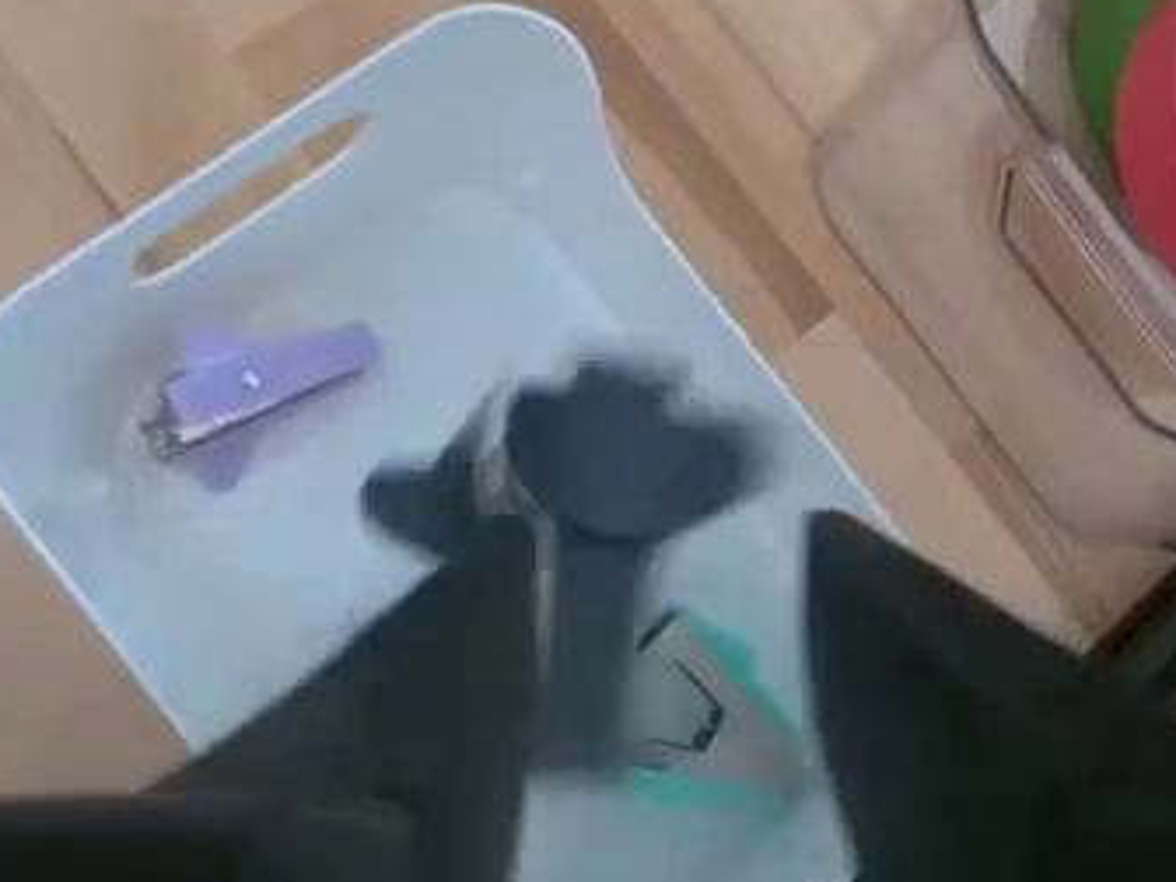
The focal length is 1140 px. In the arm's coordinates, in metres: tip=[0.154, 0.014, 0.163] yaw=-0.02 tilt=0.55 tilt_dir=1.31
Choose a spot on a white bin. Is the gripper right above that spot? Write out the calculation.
White bin: at (89, 330)
Going straight down, the gripper lands at: (509, 563)
Error right in the picture ≈ -0.088 m
Error up in the picture ≈ 0.044 m
Picture right, in the arm's axes = (cos(yaw), sin(yaw)) = (cos(-0.02), sin(-0.02)) = (1.000, -0.020)
Picture up, in the arm's axes = (-sin(yaw), cos(yaw)) = (0.020, 1.000)
Move = error right × picture right + error up × picture up = -0.088 × (1.000, -0.020) + 0.044 × (0.020, 1.000) = (-0.087, 0.046) m
Target = tip + move = (0.154, 0.014) + (-0.087, 0.046) = (0.067, 0.060) m
Distance to move = √((-0.087)² + 0.046²) = 0.098 m
Lined up (within 0.02 m)? 0.098 ≥ 0.02, so no
